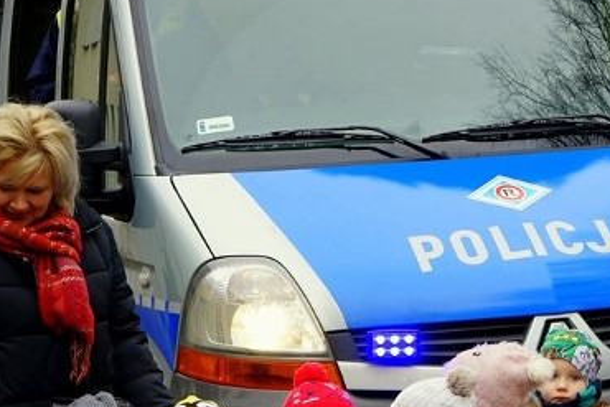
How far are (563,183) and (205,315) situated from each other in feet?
4.09

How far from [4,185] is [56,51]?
2938mm

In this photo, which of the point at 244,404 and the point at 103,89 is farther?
the point at 103,89

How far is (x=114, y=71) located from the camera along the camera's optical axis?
6822 millimetres

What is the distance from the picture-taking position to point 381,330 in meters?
5.59

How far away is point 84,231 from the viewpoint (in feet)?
17.4

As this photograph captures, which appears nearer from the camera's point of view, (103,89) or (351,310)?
(351,310)

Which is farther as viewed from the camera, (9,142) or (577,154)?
(577,154)

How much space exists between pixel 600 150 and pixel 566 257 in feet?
2.25

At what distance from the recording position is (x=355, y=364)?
5587 mm

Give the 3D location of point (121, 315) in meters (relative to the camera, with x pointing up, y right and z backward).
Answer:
(-0.32, -0.52, -5.36)

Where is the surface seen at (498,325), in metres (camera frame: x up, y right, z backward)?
(-0.37, 0.58, -5.64)

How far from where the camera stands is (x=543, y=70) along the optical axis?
21.9 ft

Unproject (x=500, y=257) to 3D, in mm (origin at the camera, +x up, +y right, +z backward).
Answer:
(-167, 600, -5752)

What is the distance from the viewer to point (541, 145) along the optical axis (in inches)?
250

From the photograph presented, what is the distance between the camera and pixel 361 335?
5.59m

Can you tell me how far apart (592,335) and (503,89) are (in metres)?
1.23

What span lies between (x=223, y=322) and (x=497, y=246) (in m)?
0.87

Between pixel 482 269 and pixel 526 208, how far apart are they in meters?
0.33

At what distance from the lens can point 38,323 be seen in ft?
16.6

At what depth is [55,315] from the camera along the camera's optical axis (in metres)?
5.02
